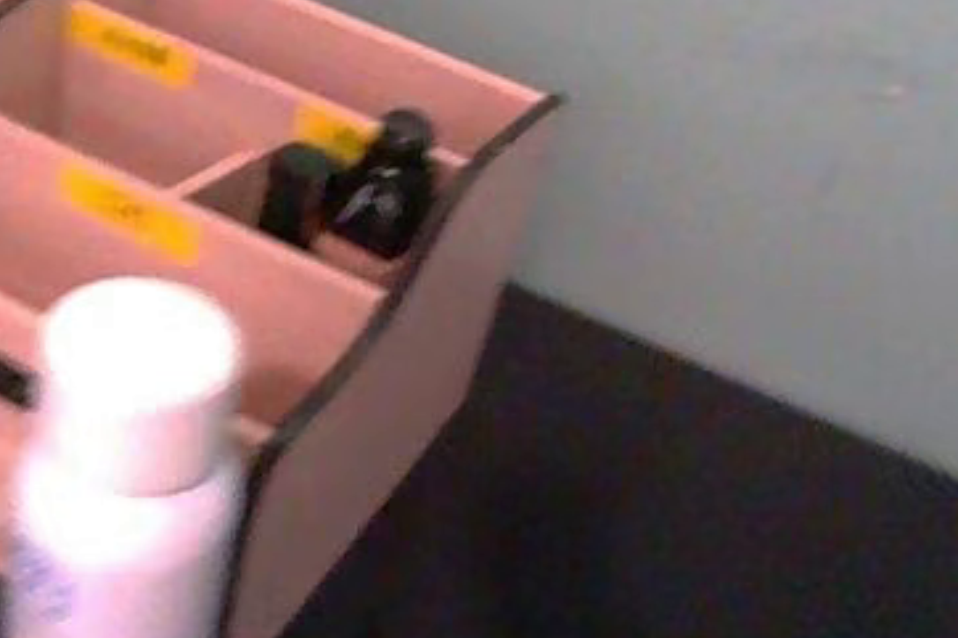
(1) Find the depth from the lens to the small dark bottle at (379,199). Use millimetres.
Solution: 303
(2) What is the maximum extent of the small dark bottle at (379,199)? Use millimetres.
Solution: 42
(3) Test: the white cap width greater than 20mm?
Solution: yes
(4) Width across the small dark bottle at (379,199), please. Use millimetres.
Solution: 24
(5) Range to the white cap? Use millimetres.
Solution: 182
